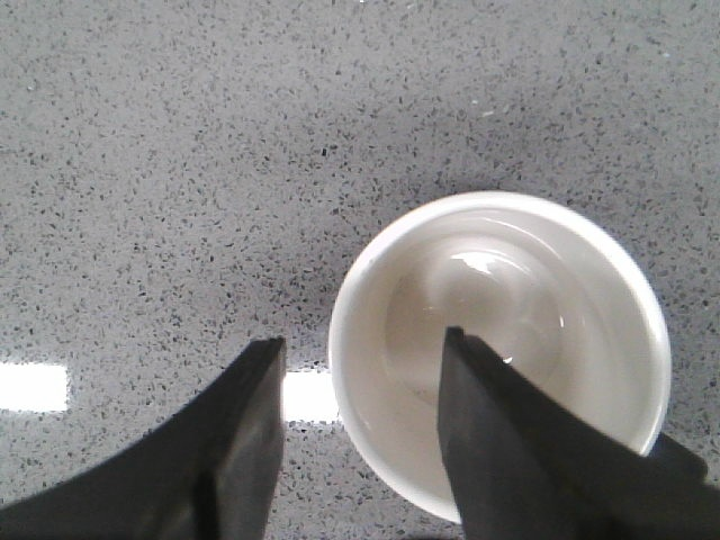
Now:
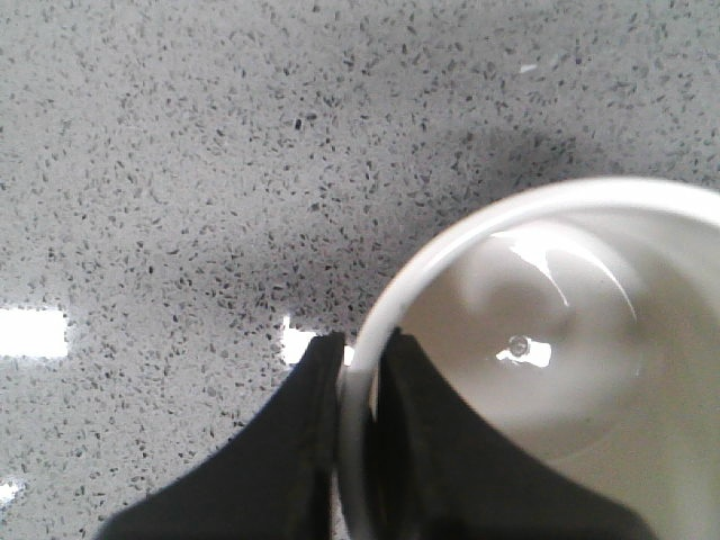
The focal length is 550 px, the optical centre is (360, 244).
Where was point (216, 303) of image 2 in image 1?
[260, 283]
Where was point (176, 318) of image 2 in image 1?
[229, 295]
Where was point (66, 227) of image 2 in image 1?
[149, 228]
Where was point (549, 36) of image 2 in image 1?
[502, 92]
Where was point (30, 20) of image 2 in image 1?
[130, 78]
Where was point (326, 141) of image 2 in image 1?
[344, 164]
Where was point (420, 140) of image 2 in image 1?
[412, 163]
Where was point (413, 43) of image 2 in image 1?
[406, 96]
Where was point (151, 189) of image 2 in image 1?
[214, 199]
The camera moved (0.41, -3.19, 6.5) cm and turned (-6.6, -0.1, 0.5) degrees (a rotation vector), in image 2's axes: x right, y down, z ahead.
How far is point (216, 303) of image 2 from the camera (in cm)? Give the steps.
Same point in image 1: (260, 283)
Lens distortion: small
Corrected for the turn = (260, 283) rotated by (6.6, 0.1, -0.5) degrees = (261, 220)
Parallax in y = 220 − 303 = -83 px
Pixels from centre = 220 − 244 = -24 px
Depth = (focal length × move down − pixels from centre × move ahead) / parallax = (550 × (-3.19) − (-24) × 6.5) / (-83) = (-1754.5 − (-156)) / (-83) = -1598.5 / (-83) = 19.3 cm
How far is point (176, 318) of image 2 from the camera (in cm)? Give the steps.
Same point in image 1: (229, 295)
Lens distortion: small
Corrected for the turn = (229, 295) rotated by (6.6, 0.1, -0.5) degrees = (231, 233)
Parallax in y = 233 − 318 = -85 px
Pixels from centre = 233 − 244 = -11 px
Depth = (focal length × move down − pixels from centre × move ahead) / parallax = (550 × (-3.19) − (-11) × 6.5) / (-85) = (-1754.5 − (-71.5)) / (-85) = -1683 / (-85) = 19.8 cm
